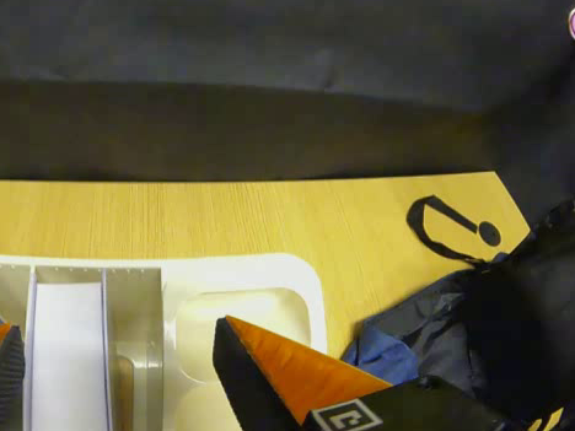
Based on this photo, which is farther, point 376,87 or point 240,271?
point 376,87

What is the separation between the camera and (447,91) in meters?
0.508

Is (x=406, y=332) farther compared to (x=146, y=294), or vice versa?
(x=406, y=332)

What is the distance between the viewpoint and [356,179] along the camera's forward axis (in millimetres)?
595

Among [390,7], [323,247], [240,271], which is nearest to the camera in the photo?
[240,271]

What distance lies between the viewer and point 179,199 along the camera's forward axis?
0.467 meters

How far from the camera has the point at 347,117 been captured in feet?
1.605

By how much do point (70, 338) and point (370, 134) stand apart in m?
0.484

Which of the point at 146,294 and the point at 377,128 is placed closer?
the point at 146,294

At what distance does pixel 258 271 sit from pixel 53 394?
139 millimetres

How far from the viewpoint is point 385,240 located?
0.534m

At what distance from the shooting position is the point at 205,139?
0.447 metres

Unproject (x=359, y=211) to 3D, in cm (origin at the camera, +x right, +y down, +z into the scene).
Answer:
(10.4, -0.3, 55.4)

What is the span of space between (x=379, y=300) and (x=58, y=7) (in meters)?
0.508

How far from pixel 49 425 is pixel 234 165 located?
0.431 m

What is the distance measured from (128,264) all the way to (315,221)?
33.5cm

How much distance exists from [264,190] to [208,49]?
230 millimetres

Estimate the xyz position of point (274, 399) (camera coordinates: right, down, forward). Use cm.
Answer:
(0.2, 5.9, 10.1)

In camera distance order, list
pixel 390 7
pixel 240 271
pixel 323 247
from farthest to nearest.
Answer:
pixel 323 247 → pixel 390 7 → pixel 240 271

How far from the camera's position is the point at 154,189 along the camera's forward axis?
1.517 ft

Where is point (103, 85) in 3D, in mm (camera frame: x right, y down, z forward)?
(-181, -151, 341)

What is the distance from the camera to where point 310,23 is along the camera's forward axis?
36.8 centimetres

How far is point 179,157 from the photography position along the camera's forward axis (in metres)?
0.459
